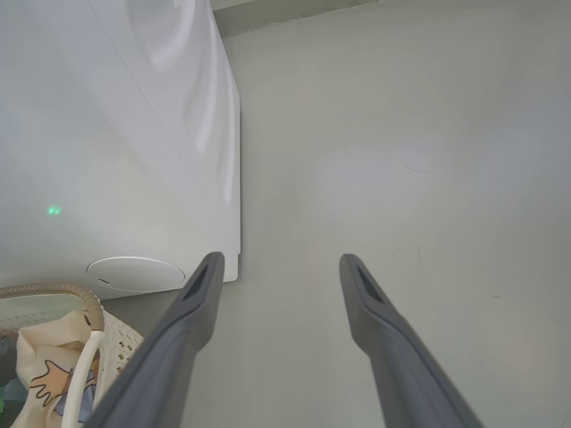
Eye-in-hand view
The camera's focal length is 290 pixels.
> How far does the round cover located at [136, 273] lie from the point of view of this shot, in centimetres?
32.6 centimetres
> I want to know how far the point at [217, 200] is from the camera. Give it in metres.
0.347 metres
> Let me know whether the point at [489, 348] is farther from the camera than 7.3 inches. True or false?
true
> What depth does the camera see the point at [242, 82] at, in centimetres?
66.2 centimetres
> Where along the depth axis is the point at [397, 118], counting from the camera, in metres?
0.525 metres
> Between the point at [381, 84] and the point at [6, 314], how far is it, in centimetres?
69.3 centimetres
